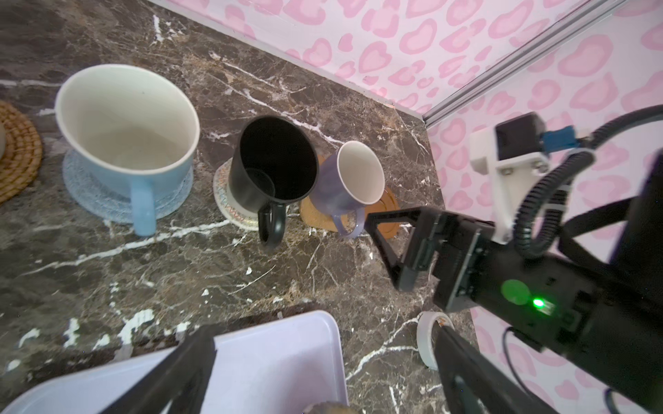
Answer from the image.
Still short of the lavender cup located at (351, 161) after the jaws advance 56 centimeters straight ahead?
no
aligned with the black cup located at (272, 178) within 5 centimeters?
no
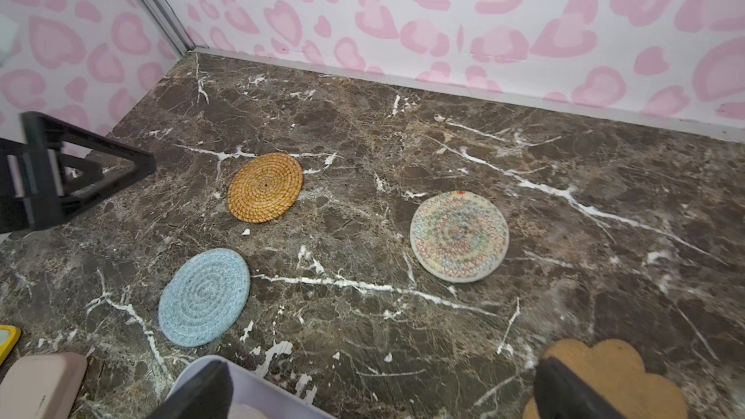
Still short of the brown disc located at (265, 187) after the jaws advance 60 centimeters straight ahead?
no
